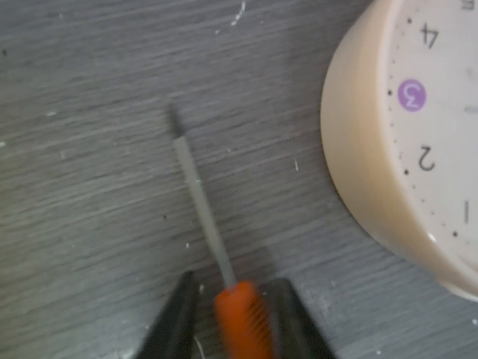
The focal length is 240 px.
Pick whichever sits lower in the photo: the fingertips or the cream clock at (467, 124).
the fingertips
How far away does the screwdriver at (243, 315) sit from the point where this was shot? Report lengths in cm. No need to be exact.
9
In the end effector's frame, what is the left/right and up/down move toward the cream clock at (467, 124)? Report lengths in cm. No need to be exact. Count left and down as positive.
[-8, -6]
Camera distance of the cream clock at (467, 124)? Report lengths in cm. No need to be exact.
8
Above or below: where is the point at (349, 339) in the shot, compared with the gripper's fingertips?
below
